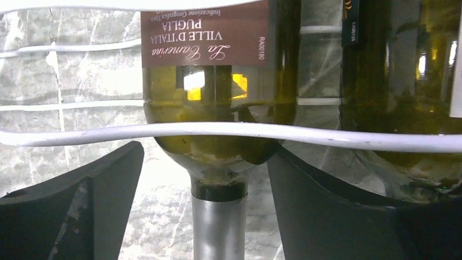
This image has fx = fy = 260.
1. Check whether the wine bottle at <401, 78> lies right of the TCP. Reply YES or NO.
YES
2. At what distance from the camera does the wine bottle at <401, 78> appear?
9.7 cm
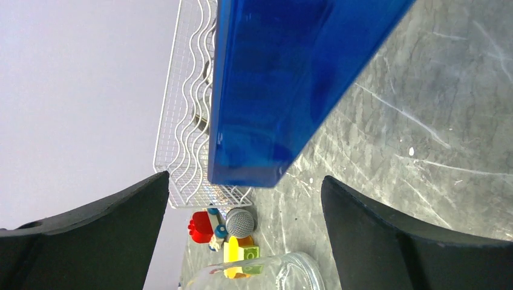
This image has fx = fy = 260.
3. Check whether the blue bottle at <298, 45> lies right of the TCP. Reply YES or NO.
YES
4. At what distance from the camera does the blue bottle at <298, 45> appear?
9.0 cm
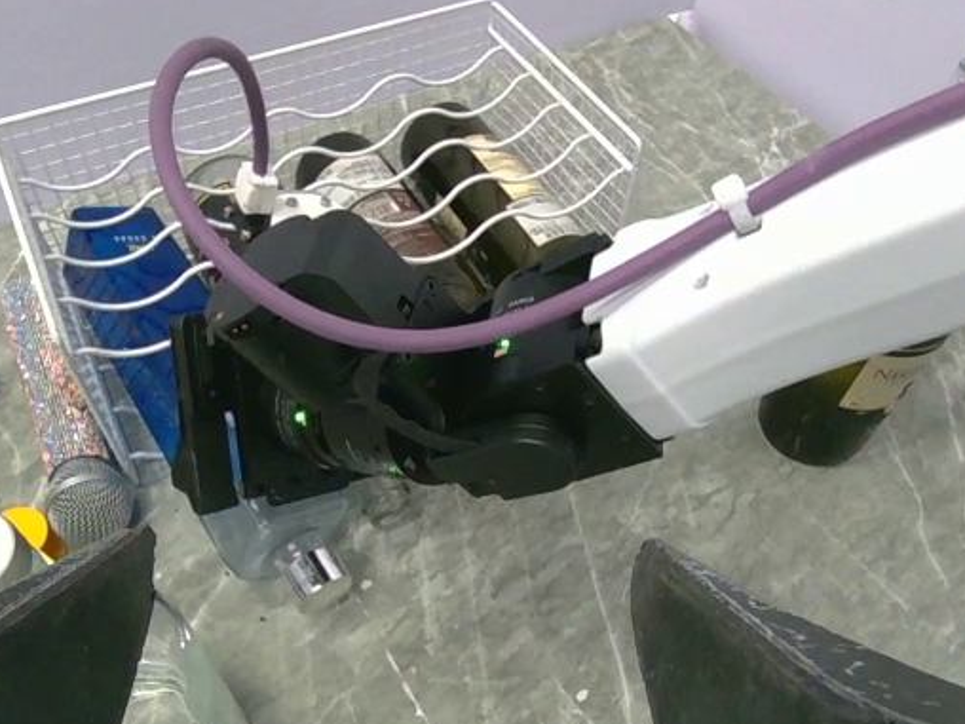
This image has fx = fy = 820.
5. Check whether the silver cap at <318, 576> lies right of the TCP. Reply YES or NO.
NO
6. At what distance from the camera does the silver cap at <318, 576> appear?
46.7 cm
